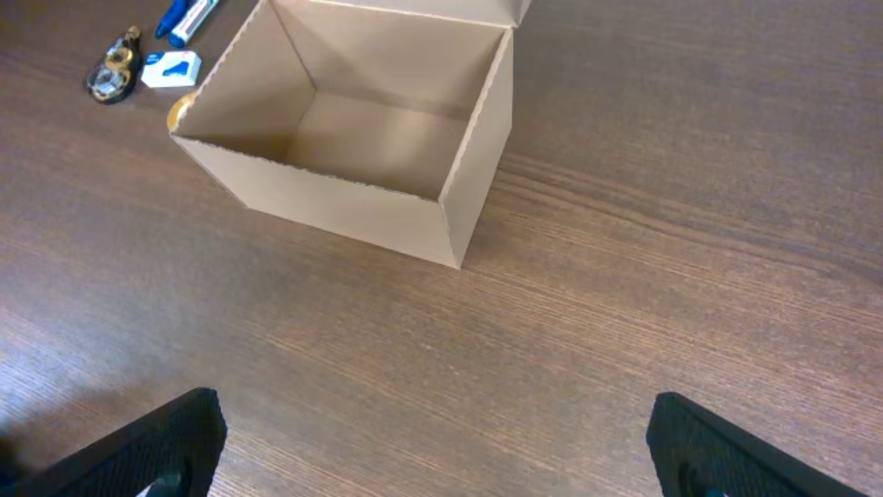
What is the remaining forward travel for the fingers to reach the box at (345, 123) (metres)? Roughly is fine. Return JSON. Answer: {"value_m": 0.34}
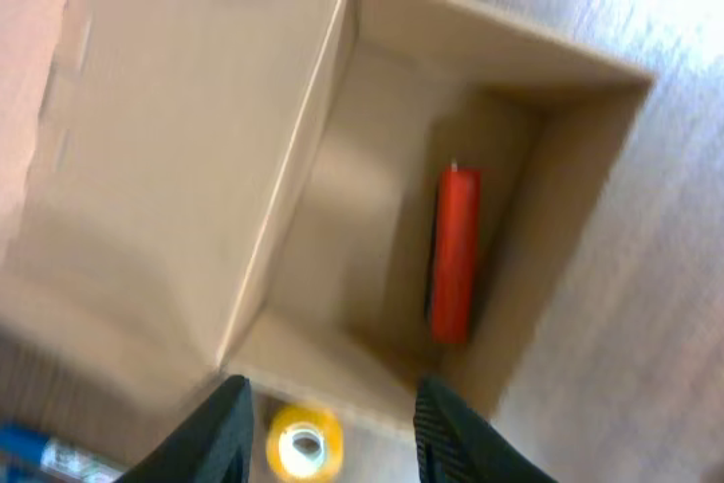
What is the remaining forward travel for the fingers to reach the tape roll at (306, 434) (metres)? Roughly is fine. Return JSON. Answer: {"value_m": 0.14}
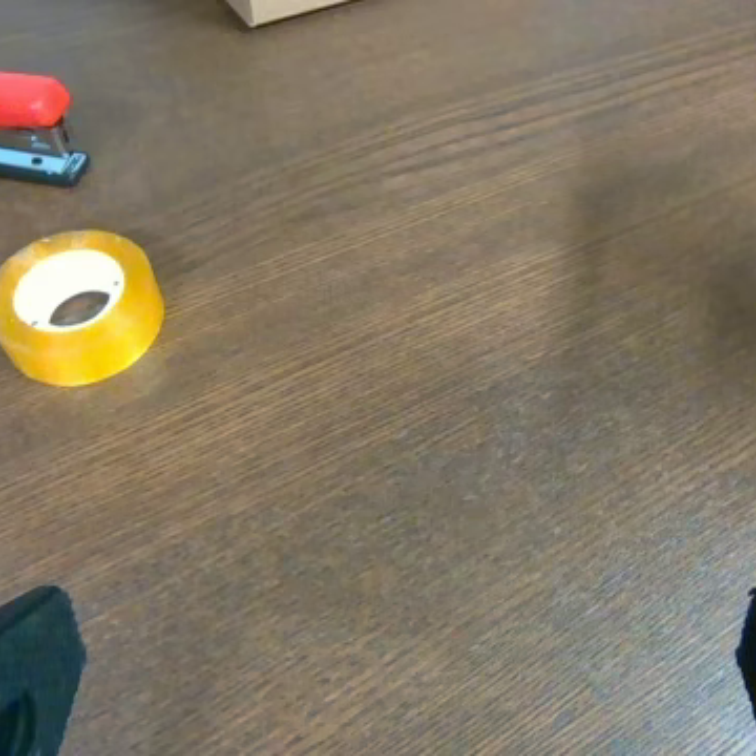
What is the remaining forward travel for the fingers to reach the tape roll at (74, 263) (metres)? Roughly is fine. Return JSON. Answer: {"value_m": 0.16}
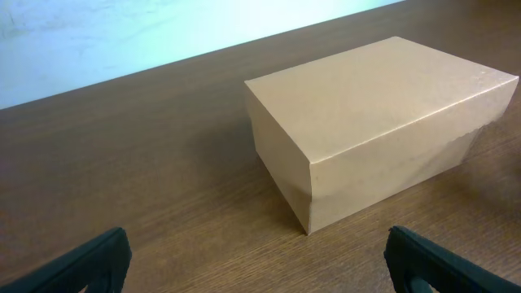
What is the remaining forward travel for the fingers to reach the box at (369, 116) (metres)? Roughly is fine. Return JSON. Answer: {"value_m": 0.13}
